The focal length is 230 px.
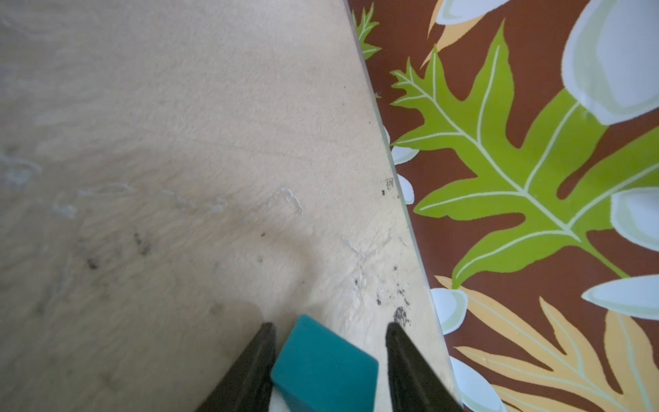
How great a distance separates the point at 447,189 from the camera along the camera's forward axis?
24.9 cm

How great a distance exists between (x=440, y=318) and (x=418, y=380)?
278 mm

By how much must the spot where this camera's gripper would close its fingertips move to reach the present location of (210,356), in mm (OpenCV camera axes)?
(-42, 1, -11)

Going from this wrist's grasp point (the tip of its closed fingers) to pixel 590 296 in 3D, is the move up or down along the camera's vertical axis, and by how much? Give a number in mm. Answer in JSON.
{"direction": "down", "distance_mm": 21}

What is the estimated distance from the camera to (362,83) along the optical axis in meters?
0.186

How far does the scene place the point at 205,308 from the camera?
8.5cm

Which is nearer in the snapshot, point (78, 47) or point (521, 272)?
point (78, 47)

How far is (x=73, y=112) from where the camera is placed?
0.069 meters

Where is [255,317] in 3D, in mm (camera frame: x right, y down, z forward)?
(-31, 44, 97)

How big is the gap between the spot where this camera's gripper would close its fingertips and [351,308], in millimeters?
46

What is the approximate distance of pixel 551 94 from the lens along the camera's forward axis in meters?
0.179

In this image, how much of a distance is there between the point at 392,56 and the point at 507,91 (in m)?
0.115

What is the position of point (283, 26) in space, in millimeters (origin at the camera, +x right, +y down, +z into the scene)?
(-26, -96, 134)

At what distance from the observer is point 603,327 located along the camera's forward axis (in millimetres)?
193

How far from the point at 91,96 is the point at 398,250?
0.599 feet

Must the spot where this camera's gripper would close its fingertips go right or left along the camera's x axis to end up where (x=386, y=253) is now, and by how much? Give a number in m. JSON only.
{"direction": "right", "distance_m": 0.044}

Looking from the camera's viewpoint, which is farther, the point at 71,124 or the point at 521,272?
the point at 521,272

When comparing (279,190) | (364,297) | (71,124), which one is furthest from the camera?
(364,297)

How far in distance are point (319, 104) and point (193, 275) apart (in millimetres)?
112

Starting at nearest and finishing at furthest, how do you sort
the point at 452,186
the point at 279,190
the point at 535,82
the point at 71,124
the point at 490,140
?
the point at 71,124 < the point at 279,190 < the point at 535,82 < the point at 490,140 < the point at 452,186

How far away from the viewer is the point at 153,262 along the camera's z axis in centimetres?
7.7

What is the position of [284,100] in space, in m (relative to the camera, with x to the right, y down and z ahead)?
(-0.024, -0.053, 0.126)

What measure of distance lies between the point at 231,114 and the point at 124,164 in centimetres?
4.4

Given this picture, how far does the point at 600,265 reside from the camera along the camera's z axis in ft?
0.604

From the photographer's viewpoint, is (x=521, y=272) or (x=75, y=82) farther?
(x=521, y=272)

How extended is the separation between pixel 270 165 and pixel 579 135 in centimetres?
22.8

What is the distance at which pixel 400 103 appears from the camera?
0.843 feet
